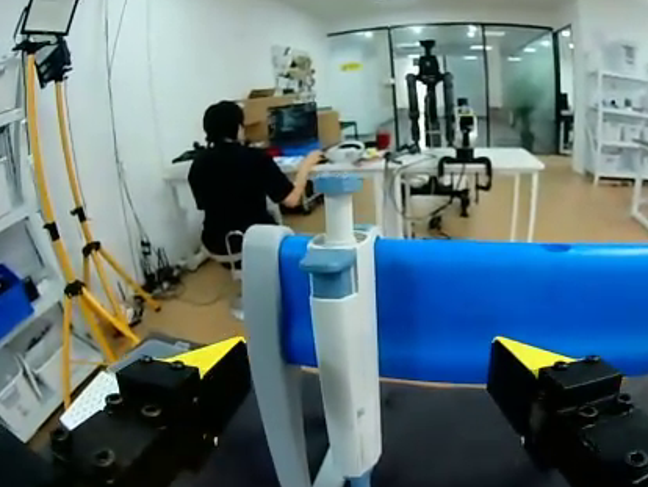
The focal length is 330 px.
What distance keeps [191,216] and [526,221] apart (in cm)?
290.0

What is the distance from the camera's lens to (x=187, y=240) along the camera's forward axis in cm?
271.1

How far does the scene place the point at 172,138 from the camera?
2.468 metres

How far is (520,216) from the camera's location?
2566mm

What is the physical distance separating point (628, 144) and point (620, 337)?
14.801ft

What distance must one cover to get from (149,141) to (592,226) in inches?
145.38

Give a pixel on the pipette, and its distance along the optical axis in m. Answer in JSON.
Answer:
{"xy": [346, 434], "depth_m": 0.134}

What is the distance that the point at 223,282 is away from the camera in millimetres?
2254

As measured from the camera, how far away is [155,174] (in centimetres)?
233.5

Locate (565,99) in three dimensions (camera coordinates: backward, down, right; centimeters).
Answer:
(-405.3, -236.9, 395.3)

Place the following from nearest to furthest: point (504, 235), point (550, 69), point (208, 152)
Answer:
1. point (208, 152)
2. point (504, 235)
3. point (550, 69)

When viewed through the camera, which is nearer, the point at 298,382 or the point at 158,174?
the point at 298,382

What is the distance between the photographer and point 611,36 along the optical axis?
2421mm

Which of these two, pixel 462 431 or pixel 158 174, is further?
pixel 158 174

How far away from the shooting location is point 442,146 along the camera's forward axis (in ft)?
9.325

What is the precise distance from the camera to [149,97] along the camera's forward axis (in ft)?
7.093

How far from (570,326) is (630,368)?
5.1 cm

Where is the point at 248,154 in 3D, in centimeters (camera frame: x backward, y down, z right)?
(-150.7, -41.4, -36.5)
